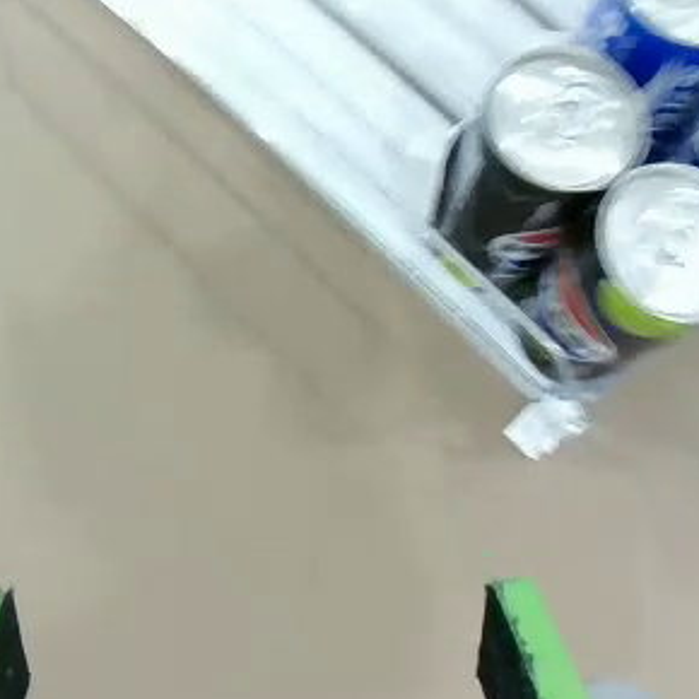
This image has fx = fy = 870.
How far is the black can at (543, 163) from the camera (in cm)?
26.8
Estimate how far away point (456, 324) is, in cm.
36.8
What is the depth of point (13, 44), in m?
0.409
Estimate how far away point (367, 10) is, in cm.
39.7
